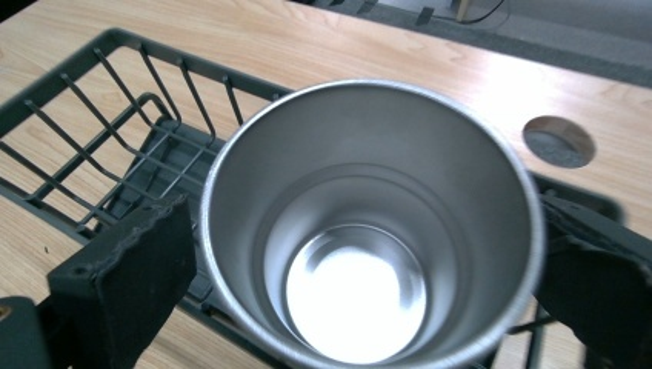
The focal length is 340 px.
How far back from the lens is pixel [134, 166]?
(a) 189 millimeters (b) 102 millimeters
a

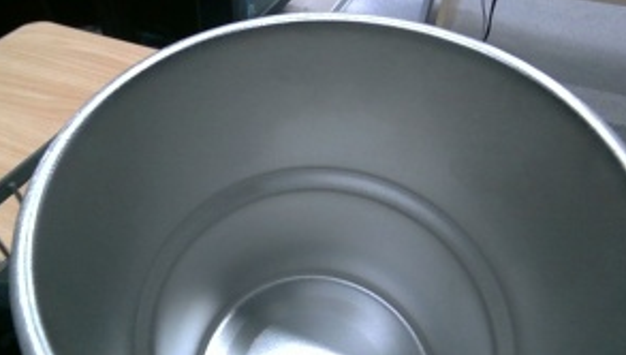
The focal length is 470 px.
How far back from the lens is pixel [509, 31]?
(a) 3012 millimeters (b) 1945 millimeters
b

